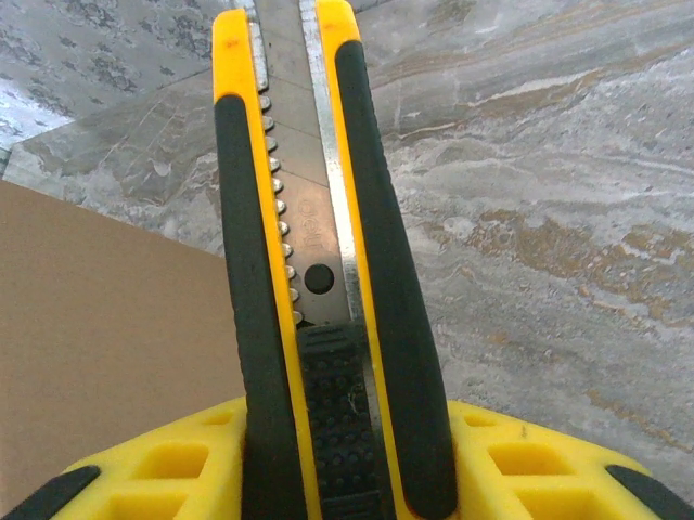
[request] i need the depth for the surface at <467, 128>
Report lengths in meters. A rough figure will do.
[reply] About 0.26 m.
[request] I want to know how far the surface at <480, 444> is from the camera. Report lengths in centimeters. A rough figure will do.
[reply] 7 cm, roughly.
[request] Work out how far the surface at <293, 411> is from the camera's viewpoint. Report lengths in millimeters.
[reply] 72 mm or so.
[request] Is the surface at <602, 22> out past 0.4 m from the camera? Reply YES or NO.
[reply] NO
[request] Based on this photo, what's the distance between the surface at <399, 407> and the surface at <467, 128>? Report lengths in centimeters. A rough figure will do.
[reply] That's roughly 22 cm.
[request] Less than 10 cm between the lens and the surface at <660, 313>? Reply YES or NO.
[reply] NO
